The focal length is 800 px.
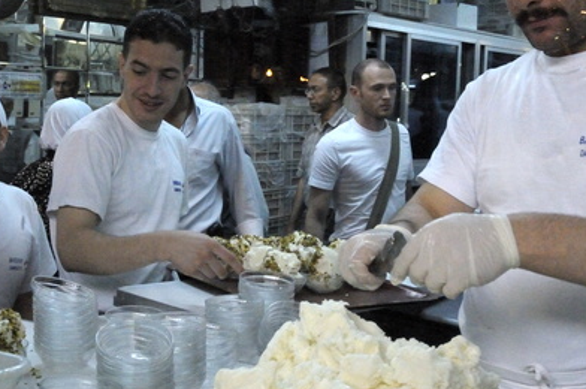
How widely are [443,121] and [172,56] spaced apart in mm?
780

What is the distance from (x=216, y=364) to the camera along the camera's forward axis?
4.50ft

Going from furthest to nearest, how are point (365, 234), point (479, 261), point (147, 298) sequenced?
1. point (147, 298)
2. point (365, 234)
3. point (479, 261)

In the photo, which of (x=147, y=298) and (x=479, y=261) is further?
(x=147, y=298)

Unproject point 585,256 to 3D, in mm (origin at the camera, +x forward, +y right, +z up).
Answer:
(1127, 401, -85)

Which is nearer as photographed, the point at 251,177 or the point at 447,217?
the point at 447,217

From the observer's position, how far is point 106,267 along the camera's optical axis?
2.21 metres

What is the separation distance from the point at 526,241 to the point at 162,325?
0.56 m

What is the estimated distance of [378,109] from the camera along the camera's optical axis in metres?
2.08

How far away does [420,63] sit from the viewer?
6.64ft

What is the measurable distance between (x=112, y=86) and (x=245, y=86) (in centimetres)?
45

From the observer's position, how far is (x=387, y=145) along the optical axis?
2065 mm

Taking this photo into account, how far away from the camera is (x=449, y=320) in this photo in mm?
2519

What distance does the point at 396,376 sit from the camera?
2.48ft

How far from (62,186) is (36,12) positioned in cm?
49

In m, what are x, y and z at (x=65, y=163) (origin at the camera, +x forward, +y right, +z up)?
(2.23, -0.65, 0.09)

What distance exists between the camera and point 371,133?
211 cm

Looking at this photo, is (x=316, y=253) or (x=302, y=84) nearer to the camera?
(x=302, y=84)

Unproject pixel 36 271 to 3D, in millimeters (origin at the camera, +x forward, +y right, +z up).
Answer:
(2353, -770, -231)

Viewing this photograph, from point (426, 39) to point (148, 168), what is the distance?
0.91 m

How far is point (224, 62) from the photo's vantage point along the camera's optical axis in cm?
223

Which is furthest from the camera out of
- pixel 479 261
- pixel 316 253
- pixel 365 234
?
pixel 316 253

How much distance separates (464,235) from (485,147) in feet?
1.38
